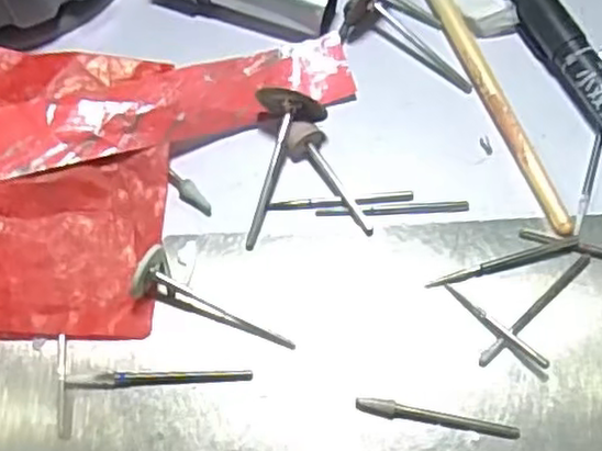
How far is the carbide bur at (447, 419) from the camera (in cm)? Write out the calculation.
Endpoints: (354, 404), (519, 432)
Actual span ≈ 4.3 cm
Apparent span = √((519 - 354)² + (432 - 404)²) = 167 px
Focal length ≈ 750 px
Depth = focal length × actual span / apparent span = 750 × 4.3 / 167 = 19.3 cm
